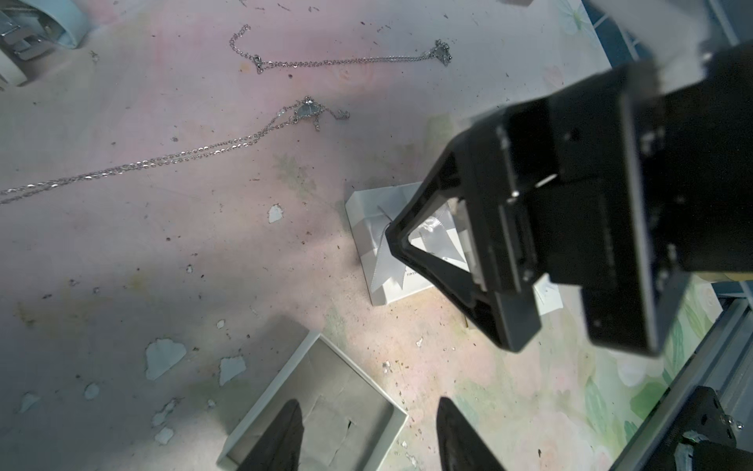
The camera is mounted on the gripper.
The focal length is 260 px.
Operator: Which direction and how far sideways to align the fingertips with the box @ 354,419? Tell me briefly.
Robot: Best guess: 9 millimeters left.
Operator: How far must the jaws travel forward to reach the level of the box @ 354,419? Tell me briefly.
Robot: 42 millimeters forward.
